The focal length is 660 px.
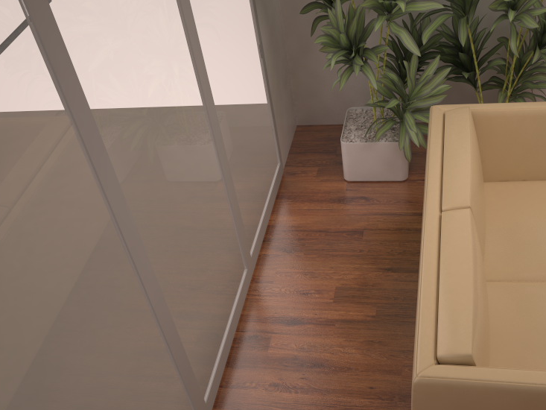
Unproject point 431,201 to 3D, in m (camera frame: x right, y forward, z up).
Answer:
(0.70, 2.94, 0.01)

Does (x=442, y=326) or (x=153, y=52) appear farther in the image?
(x=153, y=52)

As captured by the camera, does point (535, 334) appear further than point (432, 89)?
No

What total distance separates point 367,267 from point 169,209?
1.52 m

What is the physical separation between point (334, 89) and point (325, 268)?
1.56 meters

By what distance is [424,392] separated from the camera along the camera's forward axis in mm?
2262

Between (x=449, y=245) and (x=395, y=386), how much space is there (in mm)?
863

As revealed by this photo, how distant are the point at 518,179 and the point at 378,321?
108 centimetres

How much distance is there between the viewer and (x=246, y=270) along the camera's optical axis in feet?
12.3

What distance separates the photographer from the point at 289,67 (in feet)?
15.8

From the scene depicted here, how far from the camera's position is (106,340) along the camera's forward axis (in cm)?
217

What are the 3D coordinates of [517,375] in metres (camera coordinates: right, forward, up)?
(0.83, 2.18, -0.57)

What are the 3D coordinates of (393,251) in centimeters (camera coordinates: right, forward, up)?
(71, 388, -28)

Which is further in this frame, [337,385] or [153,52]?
[337,385]

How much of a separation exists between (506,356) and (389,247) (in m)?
1.30

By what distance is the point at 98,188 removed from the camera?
2.14m

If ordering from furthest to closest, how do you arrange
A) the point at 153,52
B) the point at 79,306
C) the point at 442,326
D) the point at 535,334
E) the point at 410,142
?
the point at 410,142, the point at 535,334, the point at 153,52, the point at 442,326, the point at 79,306

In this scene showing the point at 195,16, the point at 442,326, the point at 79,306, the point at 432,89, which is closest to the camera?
the point at 79,306

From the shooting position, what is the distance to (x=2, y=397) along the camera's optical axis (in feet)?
5.35

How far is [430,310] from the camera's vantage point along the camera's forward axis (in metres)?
2.46

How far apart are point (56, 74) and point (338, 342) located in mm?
2082

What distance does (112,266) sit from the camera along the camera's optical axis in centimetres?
222

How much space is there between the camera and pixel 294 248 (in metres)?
4.03
